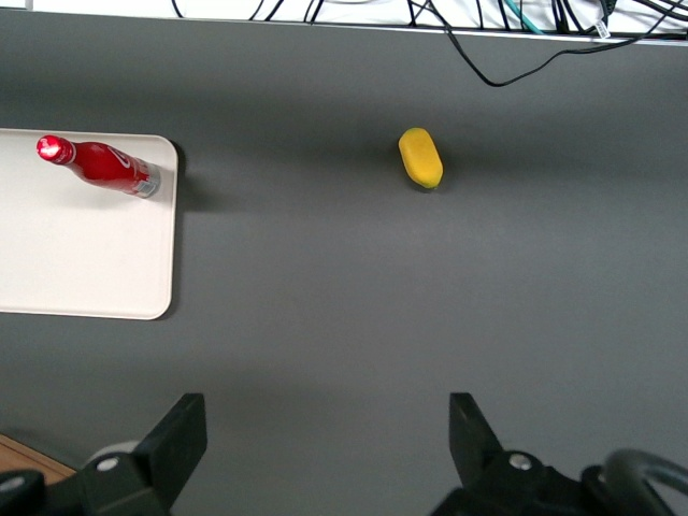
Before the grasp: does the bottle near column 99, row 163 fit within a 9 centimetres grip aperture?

Yes.

